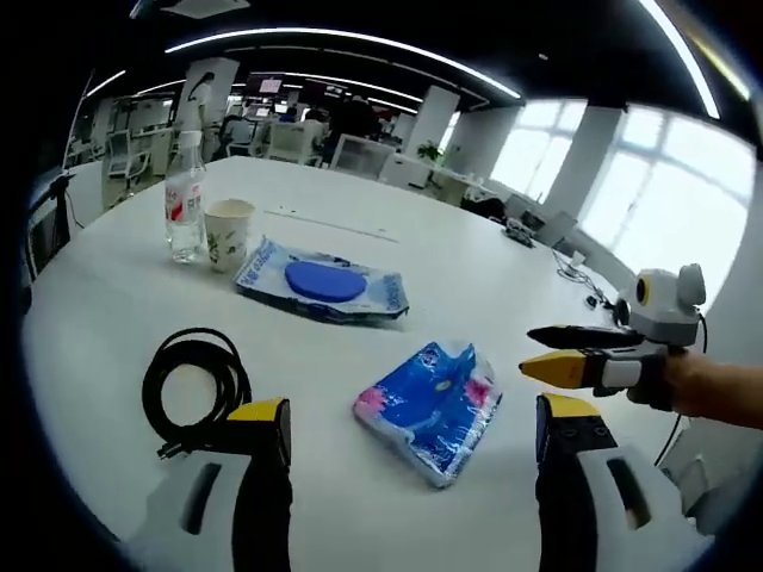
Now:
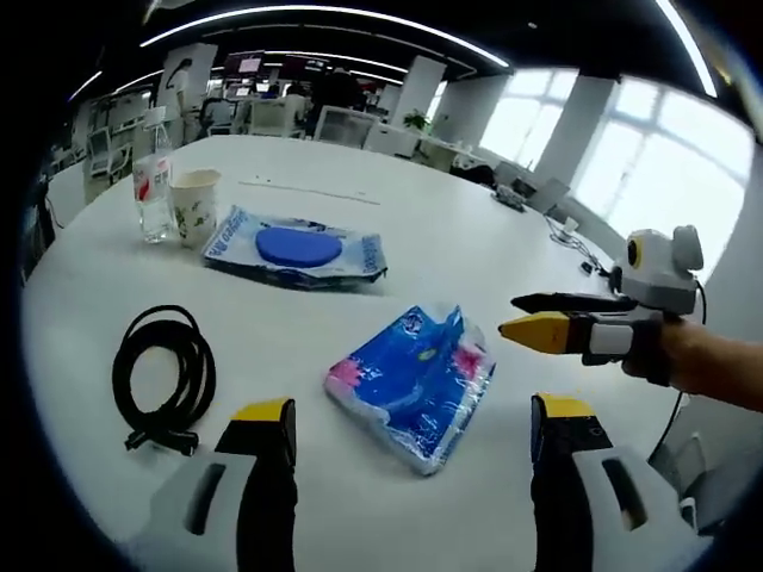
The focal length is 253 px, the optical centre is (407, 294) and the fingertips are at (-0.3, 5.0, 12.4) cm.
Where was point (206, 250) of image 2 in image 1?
[238, 278]
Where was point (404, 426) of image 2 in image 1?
[423, 446]
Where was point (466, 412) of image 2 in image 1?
[476, 436]
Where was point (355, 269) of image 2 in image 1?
[380, 307]
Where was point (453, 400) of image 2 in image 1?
[465, 425]
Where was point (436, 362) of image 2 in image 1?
[452, 393]
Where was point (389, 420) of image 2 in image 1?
[413, 439]
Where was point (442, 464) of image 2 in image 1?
[455, 478]
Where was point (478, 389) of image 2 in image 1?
[486, 415]
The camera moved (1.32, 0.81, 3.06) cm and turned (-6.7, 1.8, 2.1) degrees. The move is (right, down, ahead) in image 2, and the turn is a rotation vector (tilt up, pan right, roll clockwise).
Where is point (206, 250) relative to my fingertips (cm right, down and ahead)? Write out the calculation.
Same point in image 1: (238, 278)
Lens distortion: too large to triangulate
Estimated depth ≈ 21.0 cm
Right of the camera ≈ -22.1 cm
Down from the camera ≈ -4.8 cm
From the fingertips = (right, down, depth) - fingertips = (-22.1, -4.8, 21.0) - (-0.3, 5.0, 12.4) = (-21.8, -9.8, 8.6) cm
Would the fingertips close on that exact spot? no
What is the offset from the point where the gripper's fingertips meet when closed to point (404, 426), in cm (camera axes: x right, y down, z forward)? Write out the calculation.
Same point in image 1: (423, 446)
Lens distortion: too large to triangulate
Estimated depth ≈ 15.8 cm
Right of the camera ≈ -0.2 cm
Down from the camera ≈ 9.2 cm
From the fingertips = (right, down, depth) - fingertips = (-0.2, 9.2, 15.8) - (-0.3, 5.0, 12.4) = (0.1, 4.2, 3.4) cm
Would the fingertips close on that exact spot? no
